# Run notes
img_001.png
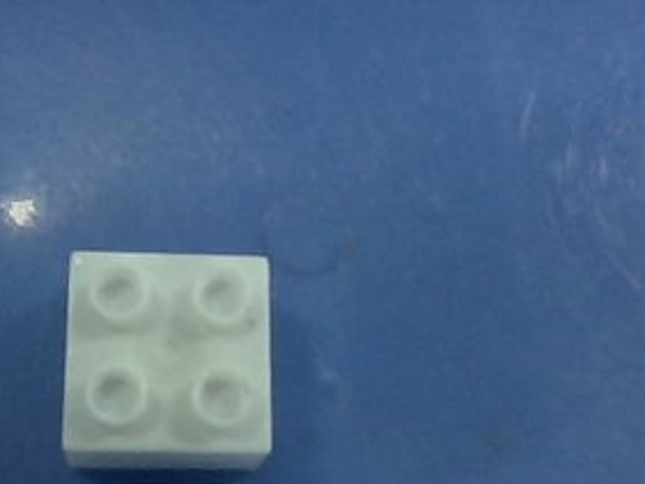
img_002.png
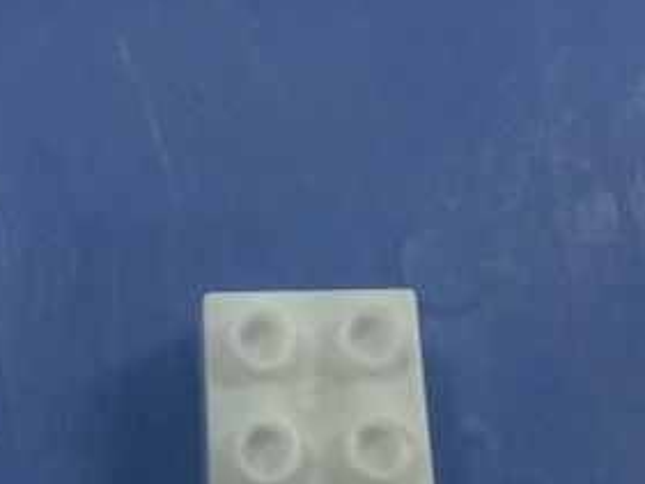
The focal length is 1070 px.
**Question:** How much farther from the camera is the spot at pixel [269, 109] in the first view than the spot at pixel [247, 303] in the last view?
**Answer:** 47 millimeters

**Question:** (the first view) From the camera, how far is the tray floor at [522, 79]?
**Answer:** ~216 millimeters

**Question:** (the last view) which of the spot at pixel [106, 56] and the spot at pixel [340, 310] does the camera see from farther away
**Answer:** the spot at pixel [106, 56]

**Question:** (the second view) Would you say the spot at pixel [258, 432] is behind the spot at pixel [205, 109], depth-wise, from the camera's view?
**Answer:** nope

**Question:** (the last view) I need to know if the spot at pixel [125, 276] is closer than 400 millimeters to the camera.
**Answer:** yep

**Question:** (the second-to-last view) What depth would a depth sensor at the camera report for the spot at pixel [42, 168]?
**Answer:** ~192 millimeters

